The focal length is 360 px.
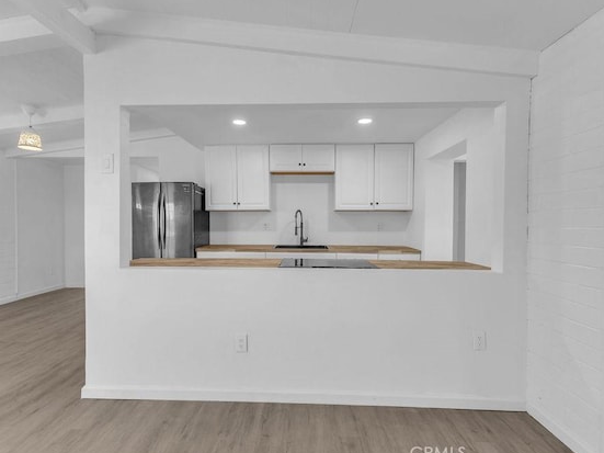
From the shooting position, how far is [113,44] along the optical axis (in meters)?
2.46

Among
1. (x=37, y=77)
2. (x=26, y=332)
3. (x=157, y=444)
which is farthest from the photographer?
(x=26, y=332)

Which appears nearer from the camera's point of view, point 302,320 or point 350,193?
point 302,320

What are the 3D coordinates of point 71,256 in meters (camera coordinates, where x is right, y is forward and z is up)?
(-4.25, 6.49, -0.55)

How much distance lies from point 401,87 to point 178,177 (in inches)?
146

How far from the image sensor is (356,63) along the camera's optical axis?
2459mm

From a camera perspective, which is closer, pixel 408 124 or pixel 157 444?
pixel 157 444

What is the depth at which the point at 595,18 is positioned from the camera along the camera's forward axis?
1936 millimetres

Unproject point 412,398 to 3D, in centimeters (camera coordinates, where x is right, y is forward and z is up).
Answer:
(75, 246, -117)

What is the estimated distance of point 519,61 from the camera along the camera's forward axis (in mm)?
2380

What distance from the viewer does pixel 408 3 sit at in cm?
197

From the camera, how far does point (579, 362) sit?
2.03 metres

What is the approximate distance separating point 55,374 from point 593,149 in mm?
4006

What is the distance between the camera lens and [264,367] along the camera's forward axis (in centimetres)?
251

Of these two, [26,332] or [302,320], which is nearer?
[302,320]

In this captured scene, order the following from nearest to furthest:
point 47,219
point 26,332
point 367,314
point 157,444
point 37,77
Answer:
point 157,444
point 367,314
point 37,77
point 26,332
point 47,219

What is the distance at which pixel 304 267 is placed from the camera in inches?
100

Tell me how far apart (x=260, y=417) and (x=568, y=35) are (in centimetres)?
293

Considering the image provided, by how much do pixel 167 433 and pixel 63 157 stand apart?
4.94 m

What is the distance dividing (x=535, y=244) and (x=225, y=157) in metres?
3.54

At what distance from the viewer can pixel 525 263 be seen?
8.09ft

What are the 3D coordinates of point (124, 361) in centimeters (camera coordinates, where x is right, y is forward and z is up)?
(-127, 251, -96)

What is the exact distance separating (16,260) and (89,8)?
4872 mm
